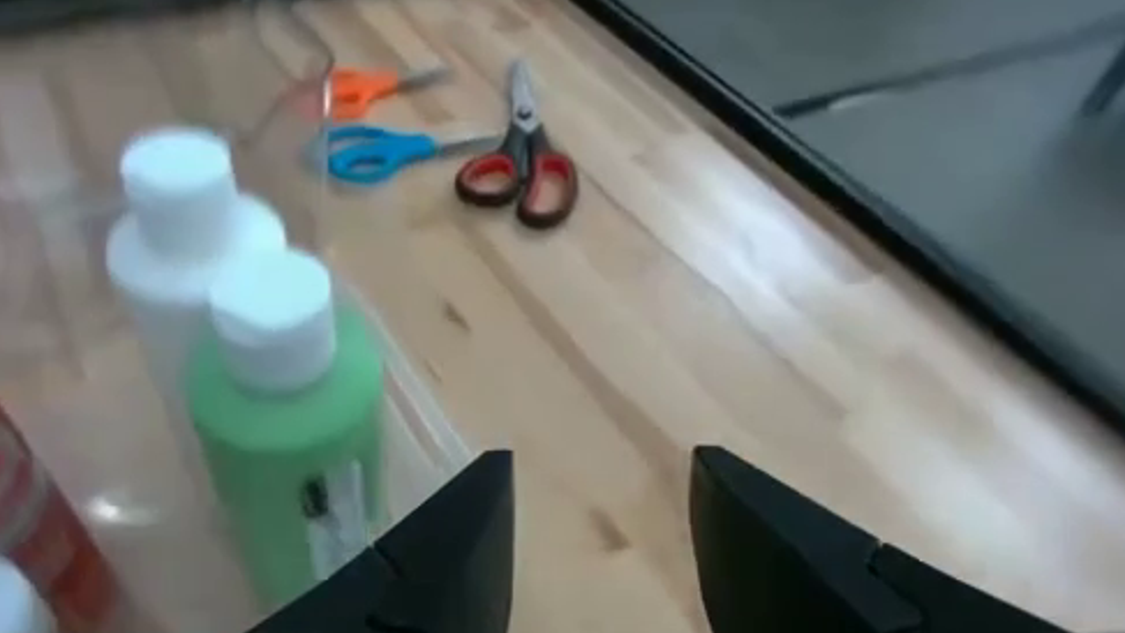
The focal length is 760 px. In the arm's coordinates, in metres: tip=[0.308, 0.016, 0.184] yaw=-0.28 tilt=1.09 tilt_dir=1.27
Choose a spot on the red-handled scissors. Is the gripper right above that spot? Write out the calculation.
Red-handled scissors: pixel (520, 174)
Going straight down, the gripper lands: below the picture
Gap right in the picture ≈ -0.021 m
Gap up in the picture ≈ 0.348 m
Picture right, in the arm's axes = (cos(yaw), sin(yaw)) = (cos(-0.28), sin(-0.28)) = (0.961, -0.276)
Picture up, in the arm's axes = (-sin(yaw), cos(yaw)) = (0.276, 0.961)
Move = gap right · picture right + gap up · picture up = -0.021 · (0.961, -0.276) + 0.348 · (0.276, 0.961) = (0.076, 0.340) m
Goal = tip + move = (0.308, 0.016) + (0.076, 0.340) = (0.384, 0.356) m
Distance to move = √(0.076² + 0.340²) = 0.348 m
Lined up (within 0.02 m)? 0.348 ≥ 0.02, so no
